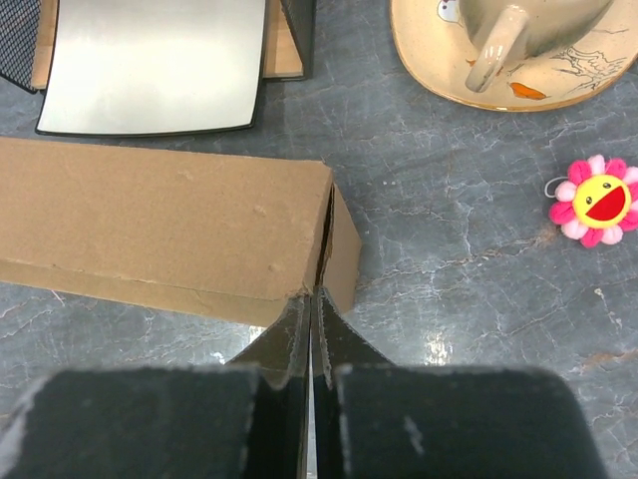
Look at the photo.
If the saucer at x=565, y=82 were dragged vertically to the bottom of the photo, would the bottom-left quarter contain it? No
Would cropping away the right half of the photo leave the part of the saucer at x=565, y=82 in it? No
